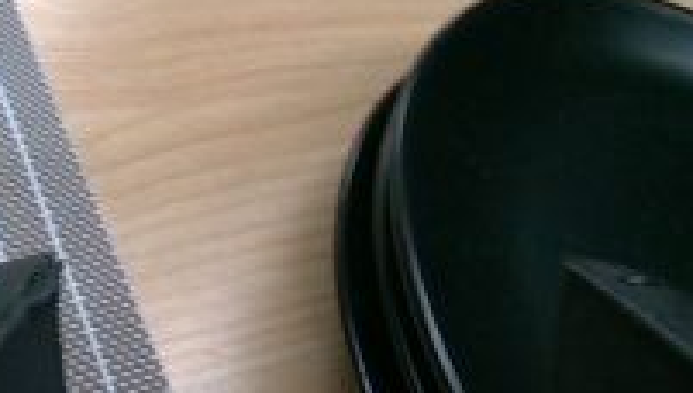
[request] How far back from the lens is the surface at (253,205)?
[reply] 196 millimetres
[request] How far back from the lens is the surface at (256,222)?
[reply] 193 millimetres
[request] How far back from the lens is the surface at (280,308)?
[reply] 180 millimetres
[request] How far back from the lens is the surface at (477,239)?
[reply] 179 millimetres
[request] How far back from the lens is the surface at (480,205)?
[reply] 186 millimetres
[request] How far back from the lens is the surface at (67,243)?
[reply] 165 millimetres
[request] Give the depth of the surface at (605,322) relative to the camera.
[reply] 93 millimetres
